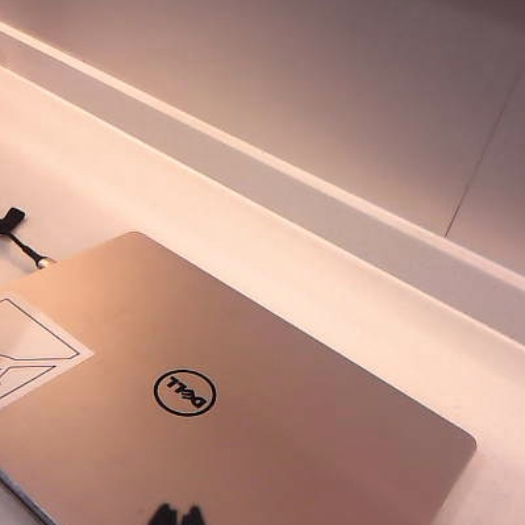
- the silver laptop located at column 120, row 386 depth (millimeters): 374
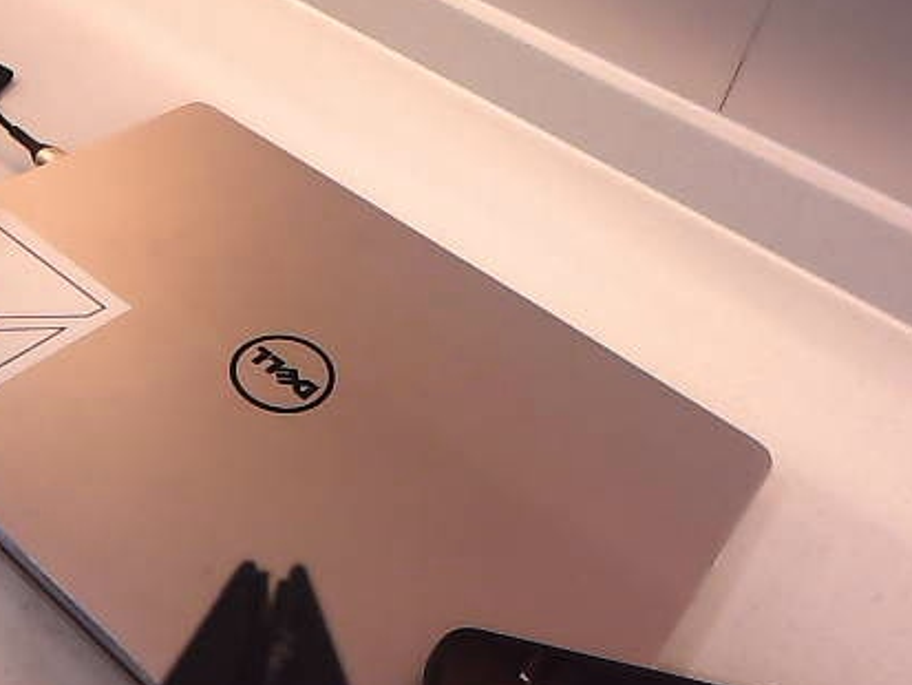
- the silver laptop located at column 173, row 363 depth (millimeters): 374
